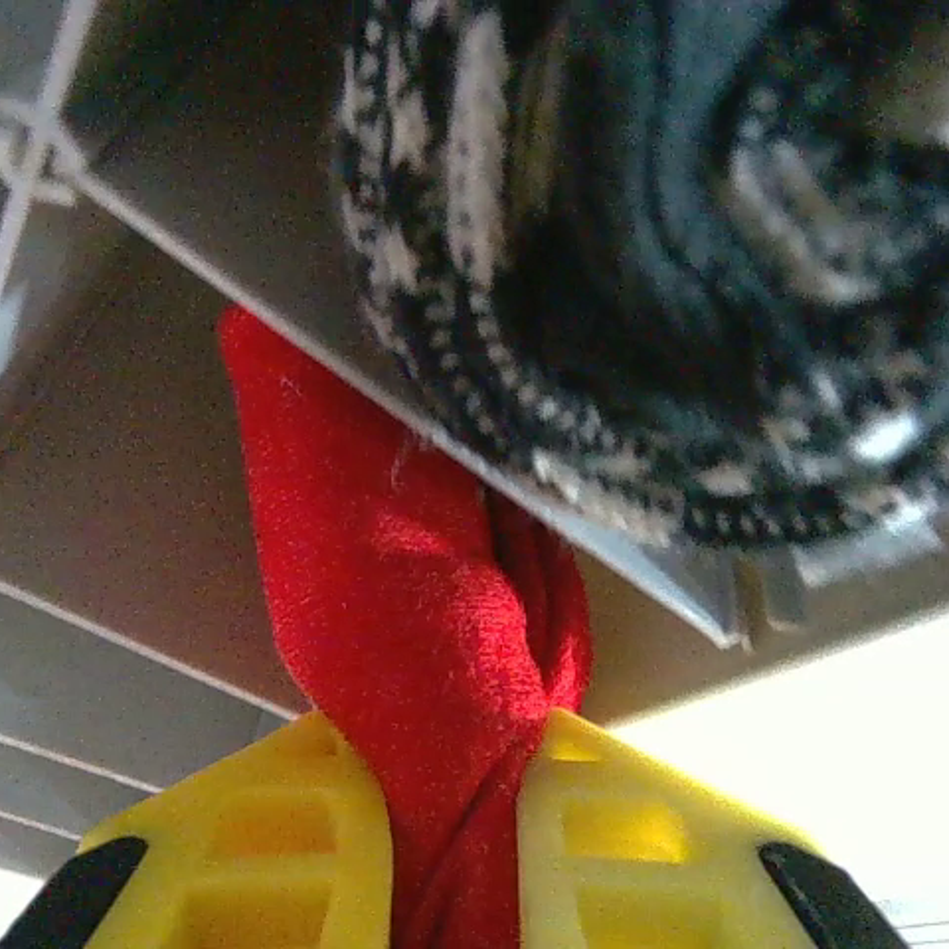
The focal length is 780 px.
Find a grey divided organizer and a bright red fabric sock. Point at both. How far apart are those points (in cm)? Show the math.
Grey divided organizer: at (54, 178), depth ≈ 5.2 cm
Bright red fabric sock: at (431, 611), depth ≈ 7.6 cm
Difference in the image plane ≈ 4.2 cm
Depth difference = 7.6 - 5.2 = 2.4 cm
Total distance = √(difference in the image plane² + depth difference²) = √(4.2² + 2.4²) = 4.8 cm
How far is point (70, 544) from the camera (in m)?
0.100
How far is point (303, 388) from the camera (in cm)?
8.1
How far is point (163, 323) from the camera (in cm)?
11.7
